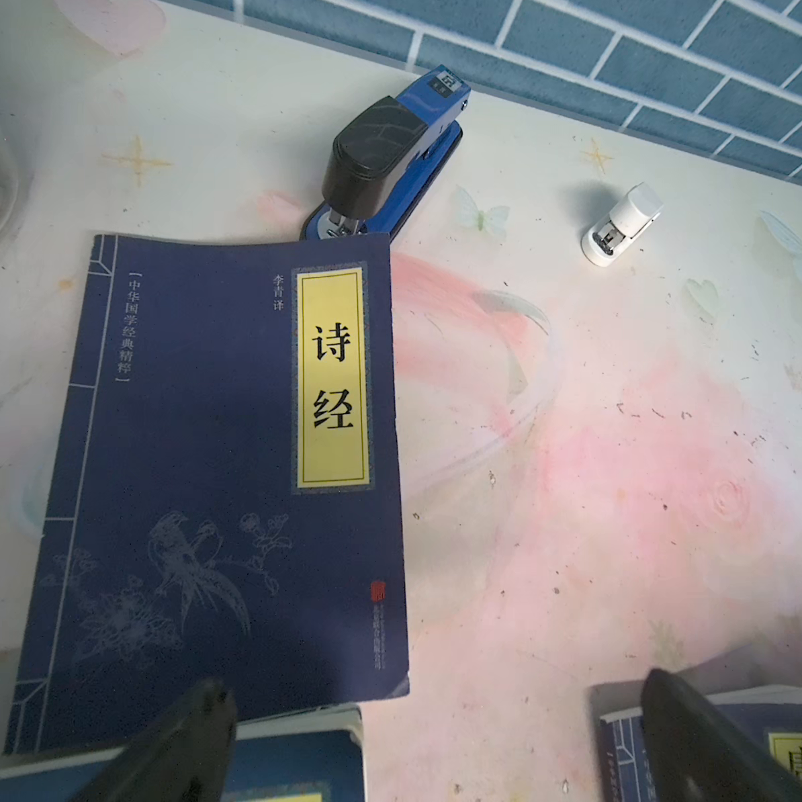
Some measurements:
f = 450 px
Sideways direction for the book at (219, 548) to reach alignment with the gripper, in image terms: right.
The sideways direction that takes the gripper toward the blue stapler is left.
The blue stapler is the target; the vertical direction the book needs to travel in the image is up.
